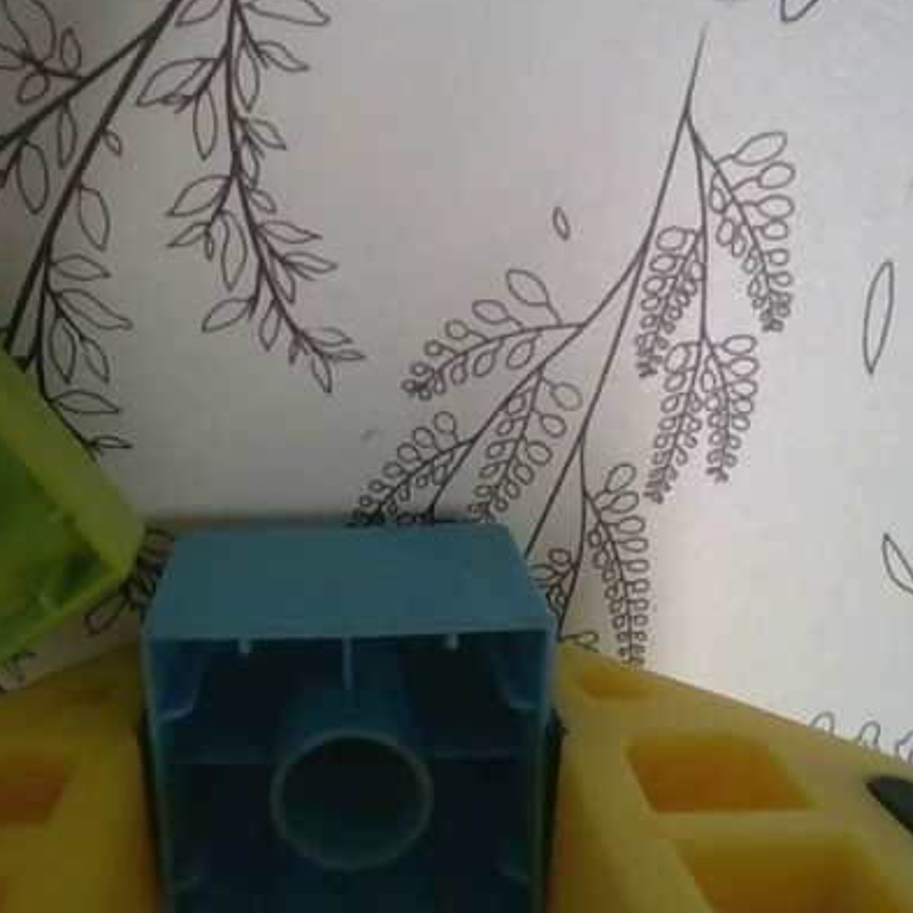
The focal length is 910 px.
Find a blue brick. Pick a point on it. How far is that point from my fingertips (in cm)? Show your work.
Where the fingertips would meet: at (348, 687), depth ≈ 9.4 cm
Blue brick: at (351, 679), depth ≈ 7.2 cm
Forward = object depth - fingertip depth = 7.2 - 9.4 = -2.2 cm
Right of the fingertips ≈ 0.0 cm
Down from the fingertips ≈ -0.9 cm
Distance = sqrt(forward^2 + right^2 + down^2) = sqrt((-2.2)^2 + 0.0^2 + (-0.9)^2) = 2.4 cm
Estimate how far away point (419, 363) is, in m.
0.088
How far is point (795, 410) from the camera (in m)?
0.090
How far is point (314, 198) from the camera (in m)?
0.085
